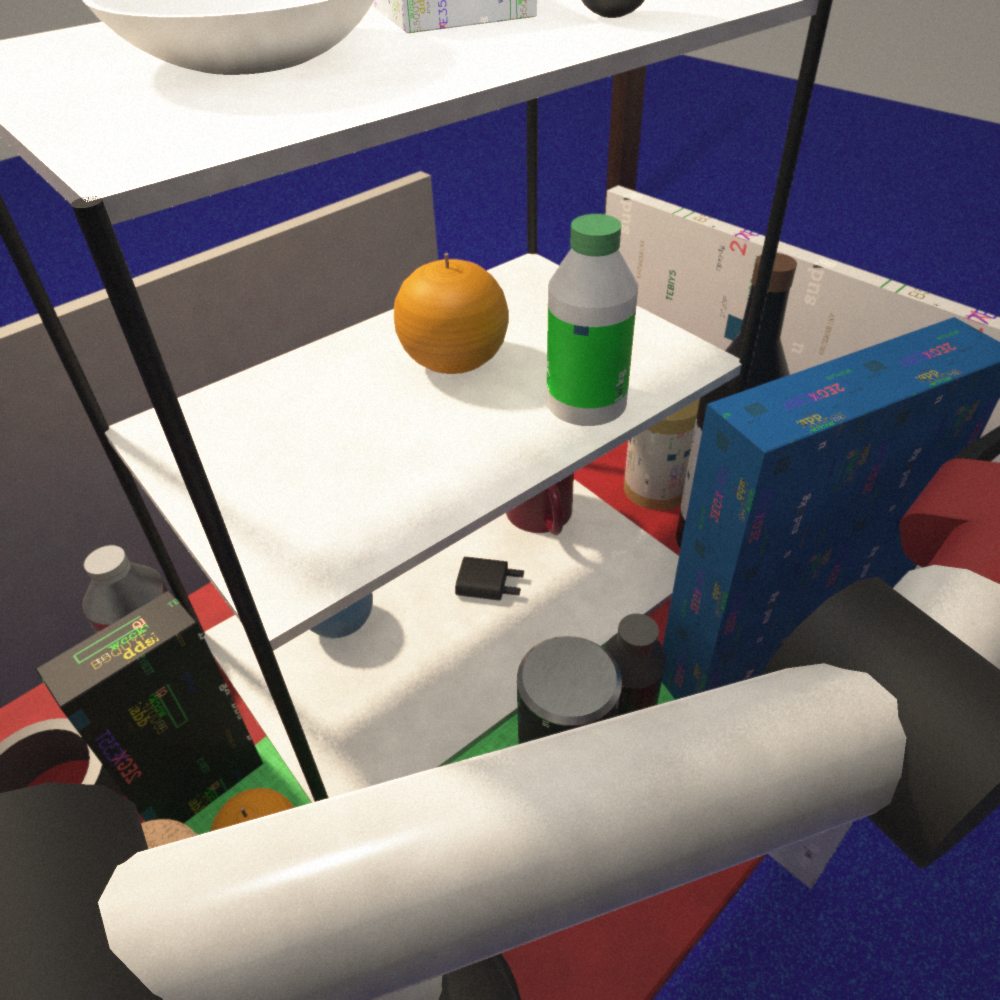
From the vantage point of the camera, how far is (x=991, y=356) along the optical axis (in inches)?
20.11

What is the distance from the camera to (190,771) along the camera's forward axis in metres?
0.576

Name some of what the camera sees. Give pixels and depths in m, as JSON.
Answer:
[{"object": "box", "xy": [815, 492], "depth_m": 0.503}, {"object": "bottle", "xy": [591, 325], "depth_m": 0.489}]

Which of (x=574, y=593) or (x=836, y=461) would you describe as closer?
(x=836, y=461)

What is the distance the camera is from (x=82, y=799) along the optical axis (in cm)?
26.6

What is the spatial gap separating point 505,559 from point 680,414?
218 mm

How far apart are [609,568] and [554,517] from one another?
3.05 inches

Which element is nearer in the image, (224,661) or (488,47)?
(488,47)

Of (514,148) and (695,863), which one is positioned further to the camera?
(514,148)

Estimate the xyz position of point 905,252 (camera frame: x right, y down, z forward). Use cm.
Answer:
(155.4, -94.8, 303.7)

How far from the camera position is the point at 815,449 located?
1.546 ft

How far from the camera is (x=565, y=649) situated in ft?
1.880

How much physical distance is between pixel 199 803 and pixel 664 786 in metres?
0.443

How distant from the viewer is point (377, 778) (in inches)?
24.13

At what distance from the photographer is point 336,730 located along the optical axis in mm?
644

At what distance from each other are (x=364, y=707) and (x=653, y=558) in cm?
30.7

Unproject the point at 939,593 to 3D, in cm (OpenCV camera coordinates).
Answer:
(20.5, 4.4, 37.1)

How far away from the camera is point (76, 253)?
3.244m
